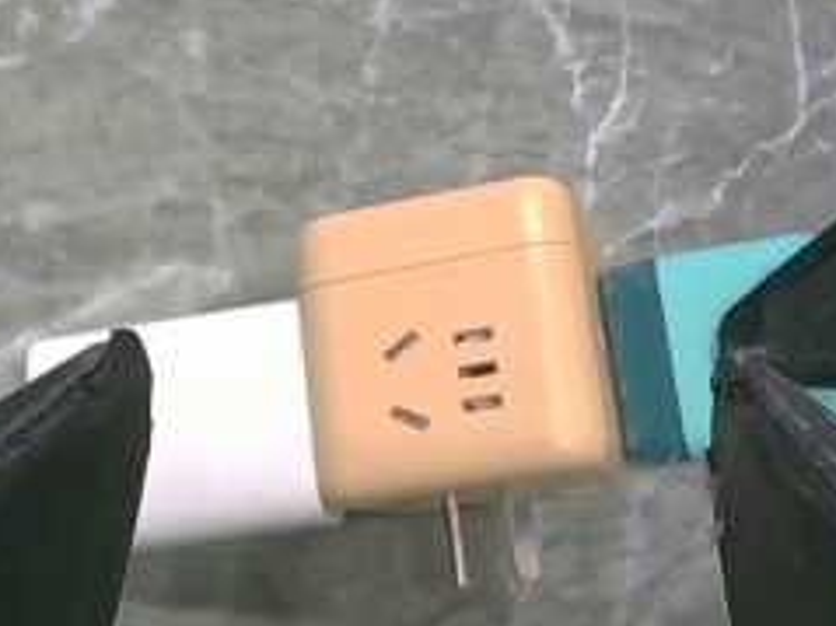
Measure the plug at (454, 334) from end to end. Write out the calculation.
Real size ≈ 5.8 cm
Endpoints: (438, 195), (473, 497)
Size in the image = √((473 - 438)² + (497 - 195)²) = 304 px
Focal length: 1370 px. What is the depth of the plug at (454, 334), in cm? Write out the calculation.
Distance = focal length × real size / size in the image = 1370 × 5.8 / 304 = 26.1 cm
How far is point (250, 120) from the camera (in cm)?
37.7
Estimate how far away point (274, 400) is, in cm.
26.4
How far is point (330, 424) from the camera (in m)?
0.260
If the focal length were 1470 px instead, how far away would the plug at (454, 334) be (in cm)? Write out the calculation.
Distance = focal length × real size / size in the image = 1470 × 5.8 / 304 = 28.0 cm
